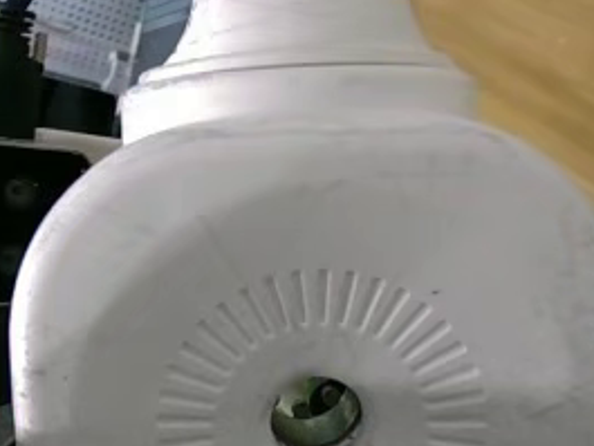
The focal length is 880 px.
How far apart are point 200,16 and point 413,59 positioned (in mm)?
22

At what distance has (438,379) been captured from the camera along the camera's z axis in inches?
3.01

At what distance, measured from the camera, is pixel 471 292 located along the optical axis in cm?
7.6

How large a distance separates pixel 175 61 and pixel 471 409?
4.5 cm

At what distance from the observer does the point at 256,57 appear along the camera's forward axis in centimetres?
8.3

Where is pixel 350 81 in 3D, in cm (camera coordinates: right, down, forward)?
(0.5, -1.3, 8.2)

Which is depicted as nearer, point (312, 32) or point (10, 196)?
point (312, 32)

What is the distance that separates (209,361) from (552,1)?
479mm

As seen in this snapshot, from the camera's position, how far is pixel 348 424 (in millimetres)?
81

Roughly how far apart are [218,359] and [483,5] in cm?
52.1

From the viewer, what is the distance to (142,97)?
0.089 m

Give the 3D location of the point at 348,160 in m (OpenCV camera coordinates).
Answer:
(0.004, -0.005, 0.075)

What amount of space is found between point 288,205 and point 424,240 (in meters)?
0.012

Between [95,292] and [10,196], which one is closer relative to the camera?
[95,292]

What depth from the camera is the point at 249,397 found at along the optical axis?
76mm

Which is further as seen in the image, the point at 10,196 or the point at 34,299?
the point at 10,196

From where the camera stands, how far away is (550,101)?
1.606ft

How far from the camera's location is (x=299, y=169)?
0.075 m

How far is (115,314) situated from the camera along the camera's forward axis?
0.073 metres

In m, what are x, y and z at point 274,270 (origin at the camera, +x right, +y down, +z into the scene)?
(-0.002, 0.004, 0.074)

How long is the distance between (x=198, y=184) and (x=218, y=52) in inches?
0.69
